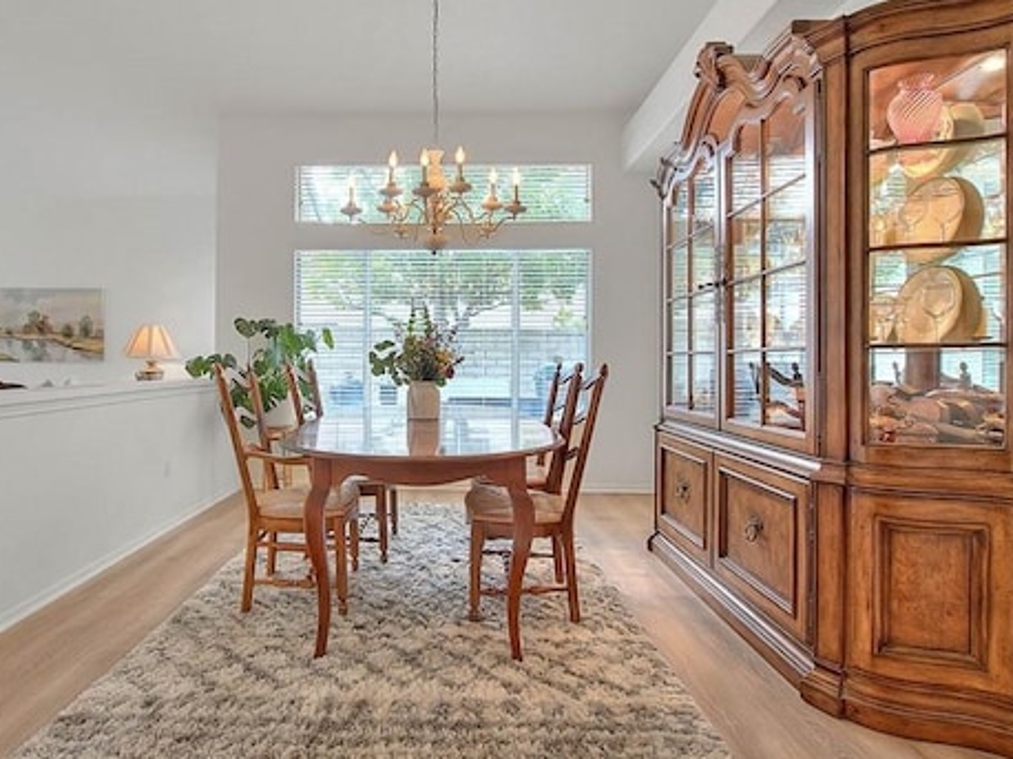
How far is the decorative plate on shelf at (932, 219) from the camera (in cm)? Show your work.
Endpoints: (892, 226), (984, 225)
Real size ≈ 27.6 cm
Size in pixels = sqrt((984 - 892)^2 + (226 - 225)^2) = 92 px
Focal length ≈ 680 px
Depth = focal length * real size / size in pixels = 680 * 27.6 / 92 = 204.0 cm
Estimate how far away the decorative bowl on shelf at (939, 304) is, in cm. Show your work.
Endpoints: (894, 306), (983, 306)
Real size ≈ 26.9 cm
Size in pixels = 983 - 894 = 89 px
Depth = focal length * real size / size in pixels = 680 * 26.9 / 89 = 205.5 cm
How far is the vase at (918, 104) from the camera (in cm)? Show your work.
Endpoints: (917, 74), (916, 143)
Real size ≈ 21.3 cm
Size in pixels = sqrt((917 - 916)^2 + (143 - 74)^2) = 69 px
Depth = focal length * real size / size in pixels = 680 * 21.3 / 69 = 209.9 cm
